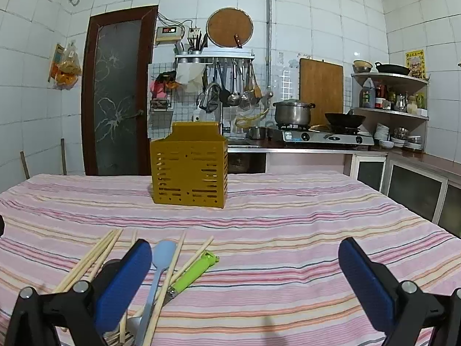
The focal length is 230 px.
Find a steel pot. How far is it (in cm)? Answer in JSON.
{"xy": [290, 111], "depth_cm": 139.2}
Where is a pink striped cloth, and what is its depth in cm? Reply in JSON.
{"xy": [272, 328], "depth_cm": 16.6}
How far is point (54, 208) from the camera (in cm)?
35.7
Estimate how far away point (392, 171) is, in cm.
134.0
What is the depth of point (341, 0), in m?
1.60
